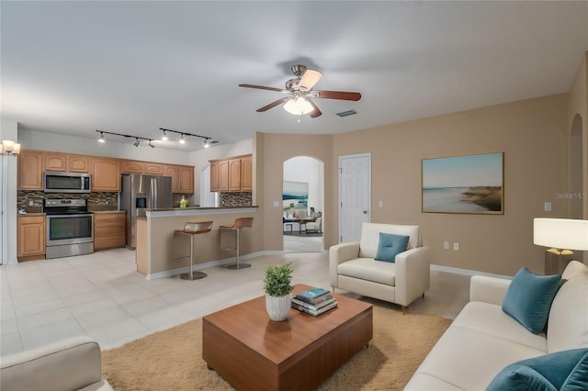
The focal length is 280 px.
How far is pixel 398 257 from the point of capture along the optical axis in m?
2.91

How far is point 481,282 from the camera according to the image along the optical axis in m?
2.26

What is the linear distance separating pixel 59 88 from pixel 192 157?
4715 mm

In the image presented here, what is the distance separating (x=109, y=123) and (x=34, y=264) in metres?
2.89

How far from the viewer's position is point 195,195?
26.8ft

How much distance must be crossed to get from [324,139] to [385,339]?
4.44m

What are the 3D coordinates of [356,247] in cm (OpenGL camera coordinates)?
(84, -69, -367)

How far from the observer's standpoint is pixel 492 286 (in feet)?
7.22

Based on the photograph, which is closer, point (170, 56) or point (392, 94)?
point (170, 56)

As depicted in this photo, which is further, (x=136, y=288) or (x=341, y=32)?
(x=136, y=288)

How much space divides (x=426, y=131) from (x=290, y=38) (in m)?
3.34

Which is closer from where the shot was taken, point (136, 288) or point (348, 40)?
point (348, 40)

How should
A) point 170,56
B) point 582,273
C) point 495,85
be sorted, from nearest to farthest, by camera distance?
point 582,273 → point 170,56 → point 495,85

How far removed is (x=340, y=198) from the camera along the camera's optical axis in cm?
597

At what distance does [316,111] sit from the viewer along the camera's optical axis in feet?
10.8

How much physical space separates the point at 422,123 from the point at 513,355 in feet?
13.7

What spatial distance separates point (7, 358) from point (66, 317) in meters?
2.33

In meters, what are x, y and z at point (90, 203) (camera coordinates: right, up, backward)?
(-4.83, -0.19, -6.55)

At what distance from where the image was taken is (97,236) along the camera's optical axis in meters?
6.15

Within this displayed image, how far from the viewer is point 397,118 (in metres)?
4.88

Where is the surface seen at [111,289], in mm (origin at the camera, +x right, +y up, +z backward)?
(-2422, -1251, -3670)

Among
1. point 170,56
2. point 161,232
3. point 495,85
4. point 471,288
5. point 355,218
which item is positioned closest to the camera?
point 471,288

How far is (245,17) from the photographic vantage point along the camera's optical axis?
2.18m
